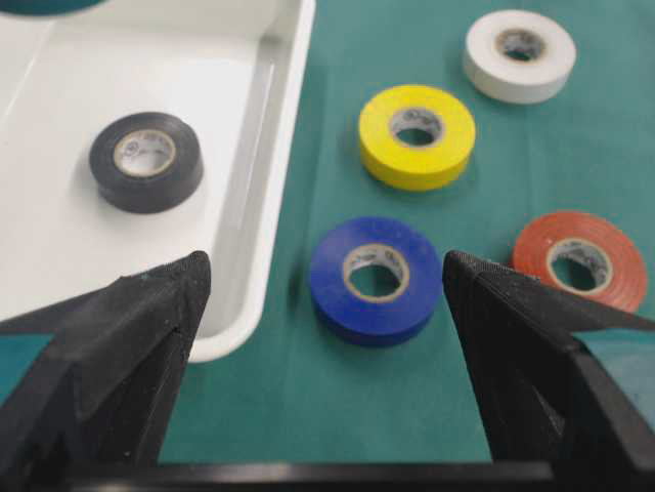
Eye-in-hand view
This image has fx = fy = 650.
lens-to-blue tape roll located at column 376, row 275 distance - 38.1cm
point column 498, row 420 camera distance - 12.7cm
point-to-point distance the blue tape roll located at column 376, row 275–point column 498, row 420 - 25.4cm
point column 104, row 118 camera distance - 43.9cm
